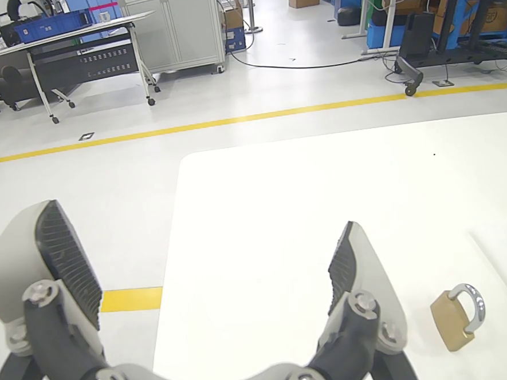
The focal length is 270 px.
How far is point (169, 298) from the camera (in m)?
0.320
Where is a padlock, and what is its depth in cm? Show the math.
Location: (456, 323)
Endpoints: (448, 290), (472, 339)
Size in the image = √((472 − 448)² + (339 − 290)²) = 55 px
Physical size ≈ 4.4 cm
Distance from the camera = focal length × physical size ÷ size in the image = 270 × 4.4 ÷ 55 = 21.6 cm
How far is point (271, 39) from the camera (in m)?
3.546
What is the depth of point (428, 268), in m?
0.292
